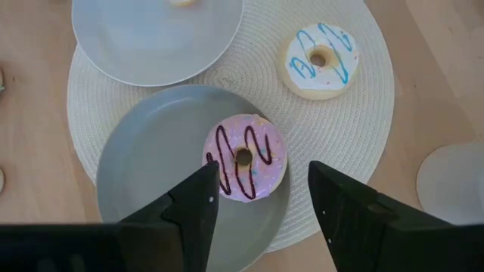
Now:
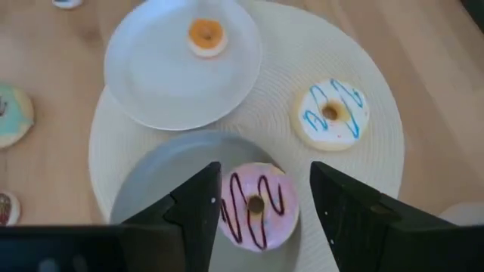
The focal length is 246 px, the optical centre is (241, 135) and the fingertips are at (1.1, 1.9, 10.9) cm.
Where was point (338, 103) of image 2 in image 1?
[326, 48]
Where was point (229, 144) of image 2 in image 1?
[214, 98]
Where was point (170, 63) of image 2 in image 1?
[145, 15]
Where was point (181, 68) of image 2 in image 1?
[157, 20]
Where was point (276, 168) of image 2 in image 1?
[262, 119]
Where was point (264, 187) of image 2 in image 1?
[251, 137]
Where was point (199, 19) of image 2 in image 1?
out of view
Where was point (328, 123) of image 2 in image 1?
[316, 70]
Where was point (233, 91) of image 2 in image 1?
[214, 41]
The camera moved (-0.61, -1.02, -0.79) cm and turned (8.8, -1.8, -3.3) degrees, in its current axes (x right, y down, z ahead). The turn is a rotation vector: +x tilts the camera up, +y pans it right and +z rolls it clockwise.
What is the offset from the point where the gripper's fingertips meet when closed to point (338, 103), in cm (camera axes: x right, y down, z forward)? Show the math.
In image 1: (326, 48)
Lens distortion: small, but the point shifts too little to triangulate reliably
Depth ≈ 26.2 cm
Right of the camera = (x − centre x) × depth ÷ focal length = (338 − 241) × 26.2 ÷ 246 = 10.3 cm
Down from the camera = (y − centre y) × depth ÷ focal length = (103 − 135) × 26.2 ÷ 246 = -3.4 cm
From the fingertips = (right, down, depth) − fingertips = (10.3, -3.4, 26.2) − (1.1, 1.9, 10.9) = (9.2, -5.3, 15.3) cm
Between the fingers? no
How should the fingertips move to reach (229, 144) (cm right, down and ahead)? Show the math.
In image 1: (214, 98)
Lens distortion: small
With the camera's turn undone = (214, 98) rotated by (-8.8, 1.8, 3.3) degrees = (223, 135)
Shift in y = 135 − 144 = -9 px, too small to triangulate
Depth ≈ 27.1 cm
Right of the camera = (x − centre x) × depth ÷ focal length = (229 − 241) × 27.1 ÷ 246 = -1.3 cm
Down from the camera = (y − centre y) × depth ÷ focal length = (144 − 135) × 27.1 ÷ 246 = 1.0 cm
From the fingertips = (right, down, depth) − fingertips = (-1.3, 1.0, 27.1) − (1.1, 1.9, 10.9) = (-2.4, -0.9, 16.2) cm
Between the fingers? no
